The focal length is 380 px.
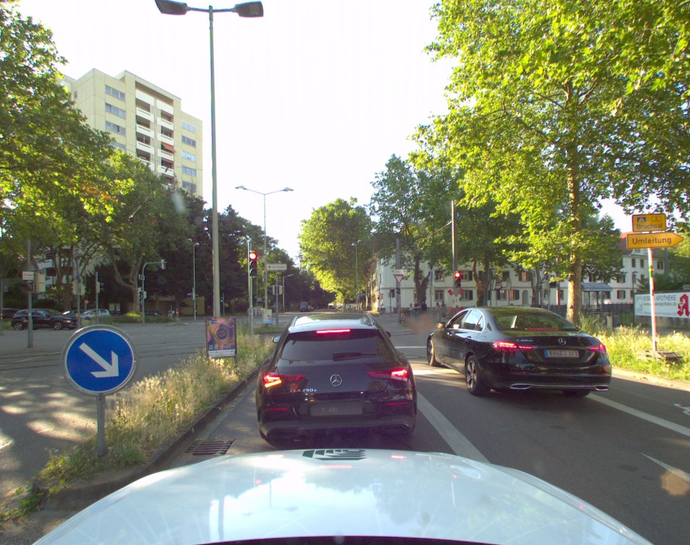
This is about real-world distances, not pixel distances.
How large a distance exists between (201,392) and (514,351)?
15.3 ft

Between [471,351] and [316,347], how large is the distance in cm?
343

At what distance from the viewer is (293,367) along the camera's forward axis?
3648 millimetres

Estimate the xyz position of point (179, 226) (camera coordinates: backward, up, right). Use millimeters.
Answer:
(-42077, 4934, -18459)

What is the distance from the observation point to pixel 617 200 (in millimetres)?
18404

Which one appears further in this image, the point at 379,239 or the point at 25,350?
the point at 379,239

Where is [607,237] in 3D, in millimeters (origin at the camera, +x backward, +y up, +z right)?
(-13860, 1164, 9076)

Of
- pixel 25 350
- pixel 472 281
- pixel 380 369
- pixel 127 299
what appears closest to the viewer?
pixel 380 369

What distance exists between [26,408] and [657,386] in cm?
1093

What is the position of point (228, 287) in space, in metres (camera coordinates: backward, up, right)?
(-58.35, -2.39, -18.22)

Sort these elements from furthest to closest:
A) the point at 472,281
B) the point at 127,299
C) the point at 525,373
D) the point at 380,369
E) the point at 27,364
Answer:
the point at 472,281, the point at 127,299, the point at 27,364, the point at 525,373, the point at 380,369

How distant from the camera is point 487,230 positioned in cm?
3573

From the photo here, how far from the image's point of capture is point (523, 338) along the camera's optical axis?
17.9 ft

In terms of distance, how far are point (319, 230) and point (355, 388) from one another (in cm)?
6132

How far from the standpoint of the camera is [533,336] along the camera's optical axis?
17.9 feet

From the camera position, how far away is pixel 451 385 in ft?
22.6

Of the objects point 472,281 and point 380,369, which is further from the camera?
point 472,281

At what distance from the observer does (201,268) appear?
54536 mm

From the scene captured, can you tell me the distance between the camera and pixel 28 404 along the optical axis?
6.08 metres

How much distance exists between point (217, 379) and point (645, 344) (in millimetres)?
10999

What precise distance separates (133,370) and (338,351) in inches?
79.8

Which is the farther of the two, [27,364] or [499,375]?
[27,364]

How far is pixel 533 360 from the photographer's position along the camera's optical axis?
212 inches
